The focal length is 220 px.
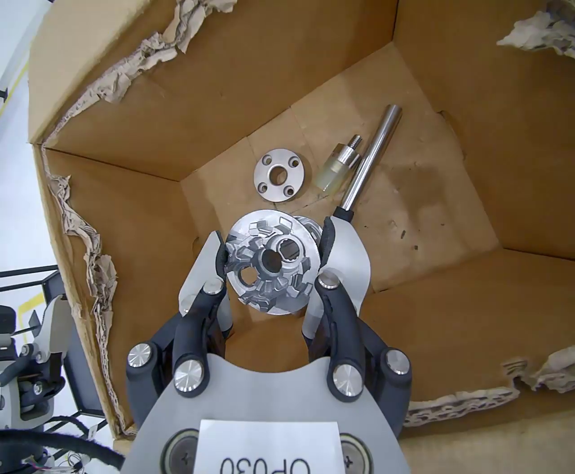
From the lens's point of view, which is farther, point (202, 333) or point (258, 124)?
point (258, 124)

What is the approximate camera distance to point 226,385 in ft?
0.183

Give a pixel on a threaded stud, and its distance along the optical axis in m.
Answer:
(337,166), 0.214 m

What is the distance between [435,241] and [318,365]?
7.49 inches

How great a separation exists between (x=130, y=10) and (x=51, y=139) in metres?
0.117

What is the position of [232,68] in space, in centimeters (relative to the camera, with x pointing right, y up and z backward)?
(-3.3, 12.2, -16.2)

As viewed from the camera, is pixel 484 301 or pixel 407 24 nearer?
pixel 484 301

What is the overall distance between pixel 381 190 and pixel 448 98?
0.092m

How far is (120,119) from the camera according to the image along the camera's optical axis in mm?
165

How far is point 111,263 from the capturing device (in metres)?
0.169

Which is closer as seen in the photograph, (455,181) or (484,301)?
(484,301)

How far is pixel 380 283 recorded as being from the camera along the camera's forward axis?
0.682ft

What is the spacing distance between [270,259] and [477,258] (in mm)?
195

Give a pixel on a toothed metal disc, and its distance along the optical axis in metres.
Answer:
(268, 268), 0.119 metres

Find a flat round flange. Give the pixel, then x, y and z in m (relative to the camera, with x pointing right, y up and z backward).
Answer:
(281, 173), at (0.006, 0.059, -0.242)

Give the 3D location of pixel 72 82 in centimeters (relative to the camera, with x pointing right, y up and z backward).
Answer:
(-13.7, 9.7, -13.4)

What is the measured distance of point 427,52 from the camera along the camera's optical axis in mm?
158

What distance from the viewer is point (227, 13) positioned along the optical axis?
12.2 centimetres

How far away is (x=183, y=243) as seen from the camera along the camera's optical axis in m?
0.254

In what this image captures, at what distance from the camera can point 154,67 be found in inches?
5.38

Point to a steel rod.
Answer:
(371,157)
